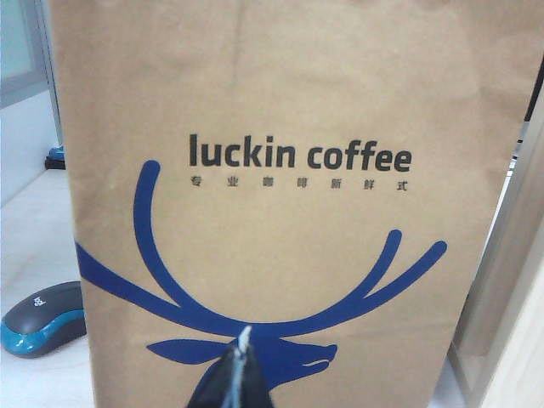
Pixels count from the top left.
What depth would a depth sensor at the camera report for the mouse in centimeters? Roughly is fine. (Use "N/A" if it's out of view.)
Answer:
32 centimetres
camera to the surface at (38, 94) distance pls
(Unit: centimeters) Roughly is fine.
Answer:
64 centimetres
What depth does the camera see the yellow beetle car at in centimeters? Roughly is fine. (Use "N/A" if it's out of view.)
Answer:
N/A
